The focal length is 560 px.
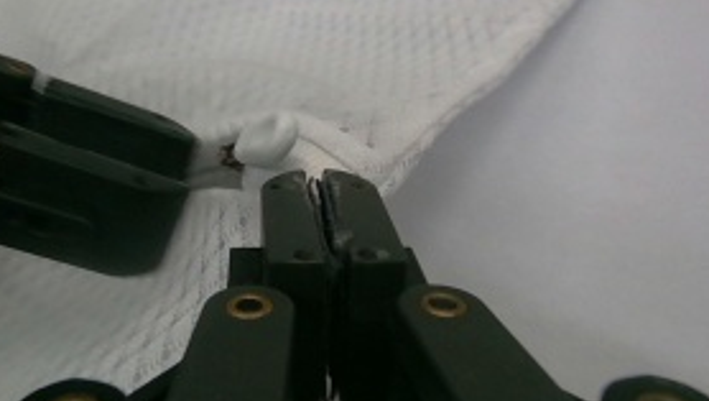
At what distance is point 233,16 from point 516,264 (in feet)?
0.51

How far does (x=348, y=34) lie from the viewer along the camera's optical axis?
8.67 inches

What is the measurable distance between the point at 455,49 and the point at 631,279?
10.1 centimetres

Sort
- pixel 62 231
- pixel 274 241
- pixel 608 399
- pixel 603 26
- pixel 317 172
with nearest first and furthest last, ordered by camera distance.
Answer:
1. pixel 608 399
2. pixel 274 241
3. pixel 62 231
4. pixel 317 172
5. pixel 603 26

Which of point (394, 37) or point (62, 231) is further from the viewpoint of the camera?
point (394, 37)

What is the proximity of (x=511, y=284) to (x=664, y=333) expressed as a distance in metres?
0.04

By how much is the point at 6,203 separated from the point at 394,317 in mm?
86

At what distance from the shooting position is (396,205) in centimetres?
17.2

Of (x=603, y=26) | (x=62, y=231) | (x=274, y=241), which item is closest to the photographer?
(x=274, y=241)

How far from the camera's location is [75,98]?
0.12 metres

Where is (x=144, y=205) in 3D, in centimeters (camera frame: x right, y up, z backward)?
(-4.1, -0.1, -10.3)

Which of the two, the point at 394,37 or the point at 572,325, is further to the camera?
the point at 394,37

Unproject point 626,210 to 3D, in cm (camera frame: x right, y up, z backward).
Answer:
(7.5, -0.3, -16.7)

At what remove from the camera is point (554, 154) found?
0.18 metres

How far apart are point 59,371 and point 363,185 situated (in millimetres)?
102

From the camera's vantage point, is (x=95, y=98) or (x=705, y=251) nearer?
(x=95, y=98)

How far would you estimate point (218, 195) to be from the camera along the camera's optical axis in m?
0.16

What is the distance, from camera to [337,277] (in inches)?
3.30

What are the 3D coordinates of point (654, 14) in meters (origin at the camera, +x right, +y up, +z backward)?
(0.108, 0.068, -0.218)

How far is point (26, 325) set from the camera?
0.510ft

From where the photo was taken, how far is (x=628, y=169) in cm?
17.5

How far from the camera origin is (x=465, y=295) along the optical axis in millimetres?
78

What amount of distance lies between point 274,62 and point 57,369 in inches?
5.15
